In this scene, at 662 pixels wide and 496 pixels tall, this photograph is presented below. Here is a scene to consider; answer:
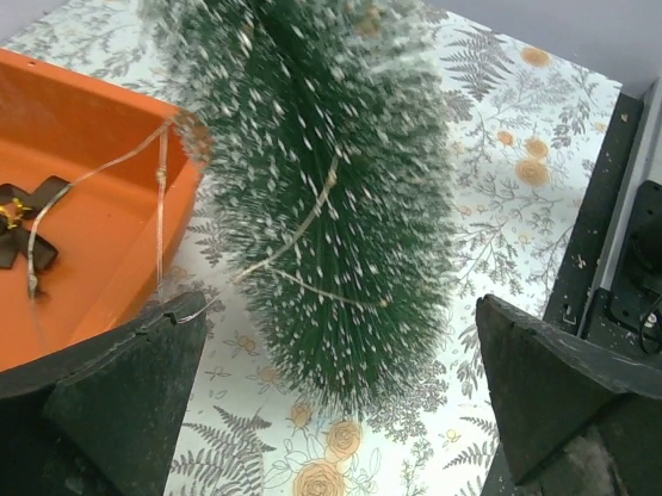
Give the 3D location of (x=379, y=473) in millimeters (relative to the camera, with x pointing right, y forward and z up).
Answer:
(39, 366, -179)

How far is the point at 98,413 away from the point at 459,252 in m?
0.42

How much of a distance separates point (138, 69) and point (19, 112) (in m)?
0.16

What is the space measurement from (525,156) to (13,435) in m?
0.57

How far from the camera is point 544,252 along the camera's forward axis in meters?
0.48

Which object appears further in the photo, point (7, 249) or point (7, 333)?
point (7, 249)

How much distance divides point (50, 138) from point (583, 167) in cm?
58.6

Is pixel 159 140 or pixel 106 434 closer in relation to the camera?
pixel 106 434

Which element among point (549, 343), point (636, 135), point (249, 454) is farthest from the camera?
point (636, 135)

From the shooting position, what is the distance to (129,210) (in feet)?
1.52

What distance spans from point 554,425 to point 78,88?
44.3 cm

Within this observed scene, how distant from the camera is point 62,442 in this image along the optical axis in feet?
0.25

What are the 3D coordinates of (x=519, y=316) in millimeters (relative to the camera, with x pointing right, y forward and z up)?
(49, 120, -18)

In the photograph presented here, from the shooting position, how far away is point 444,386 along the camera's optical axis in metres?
0.40

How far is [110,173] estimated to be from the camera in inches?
18.52

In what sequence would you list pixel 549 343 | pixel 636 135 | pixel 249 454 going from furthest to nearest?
pixel 636 135
pixel 249 454
pixel 549 343

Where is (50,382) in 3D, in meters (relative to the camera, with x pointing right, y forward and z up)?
(-0.046, 0.078, -0.022)

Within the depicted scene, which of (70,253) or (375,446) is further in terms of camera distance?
(70,253)

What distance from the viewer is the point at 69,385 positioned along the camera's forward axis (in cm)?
7.8

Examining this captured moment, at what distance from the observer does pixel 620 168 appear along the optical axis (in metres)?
0.56

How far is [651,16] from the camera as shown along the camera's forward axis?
1.933 ft

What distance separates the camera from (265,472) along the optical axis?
361 mm

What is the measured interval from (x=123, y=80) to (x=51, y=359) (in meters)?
0.55
